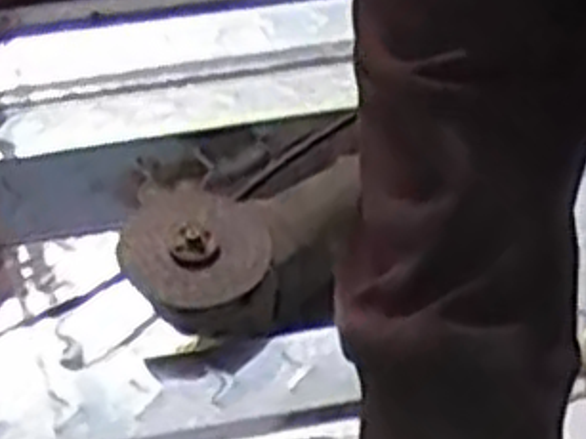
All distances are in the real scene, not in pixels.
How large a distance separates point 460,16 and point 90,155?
1.649 ft

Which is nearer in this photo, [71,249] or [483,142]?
[483,142]

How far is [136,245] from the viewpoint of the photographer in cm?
71.0

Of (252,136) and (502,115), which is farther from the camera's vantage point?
(252,136)

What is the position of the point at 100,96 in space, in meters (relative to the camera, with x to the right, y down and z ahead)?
(-0.137, -0.087, 0.849)

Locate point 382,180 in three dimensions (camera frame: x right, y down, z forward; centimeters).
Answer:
(2.8, -1.2, 37.9)

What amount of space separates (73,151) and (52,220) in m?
0.053

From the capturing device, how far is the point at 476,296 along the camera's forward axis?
1.174 feet

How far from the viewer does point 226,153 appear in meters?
0.846

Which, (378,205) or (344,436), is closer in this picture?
(378,205)

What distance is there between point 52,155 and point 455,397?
1.712 feet

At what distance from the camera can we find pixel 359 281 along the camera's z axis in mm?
383

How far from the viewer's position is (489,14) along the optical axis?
1.220ft

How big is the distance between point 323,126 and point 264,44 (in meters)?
0.108

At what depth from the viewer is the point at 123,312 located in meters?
0.771

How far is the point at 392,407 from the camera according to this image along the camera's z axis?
356 millimetres

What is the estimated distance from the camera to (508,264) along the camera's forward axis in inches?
14.12

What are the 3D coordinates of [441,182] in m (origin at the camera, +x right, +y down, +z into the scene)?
(0.045, -0.011, 0.366)

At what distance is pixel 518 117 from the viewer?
1.216 feet

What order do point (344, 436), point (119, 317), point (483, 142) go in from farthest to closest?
point (119, 317), point (344, 436), point (483, 142)

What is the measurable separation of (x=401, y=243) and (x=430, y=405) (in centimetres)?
5.1

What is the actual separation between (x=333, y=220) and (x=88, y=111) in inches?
8.28

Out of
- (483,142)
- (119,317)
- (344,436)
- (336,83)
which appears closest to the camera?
(483,142)
